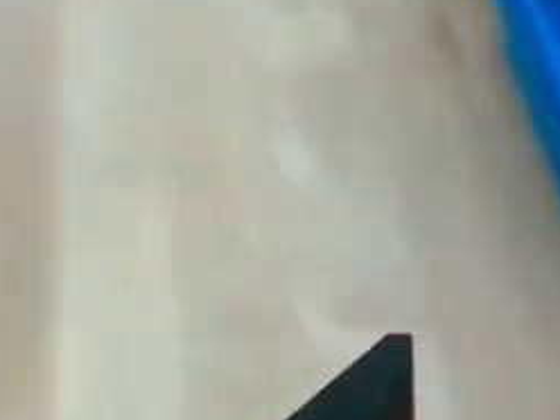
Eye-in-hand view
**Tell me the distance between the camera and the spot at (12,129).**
35.0 centimeters

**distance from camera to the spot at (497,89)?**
32.2 centimeters

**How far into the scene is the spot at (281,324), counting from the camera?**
27.7 centimeters

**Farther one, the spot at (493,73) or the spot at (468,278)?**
the spot at (493,73)

